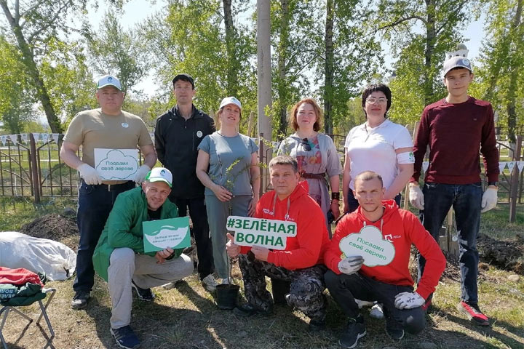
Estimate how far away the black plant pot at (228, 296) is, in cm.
333.4
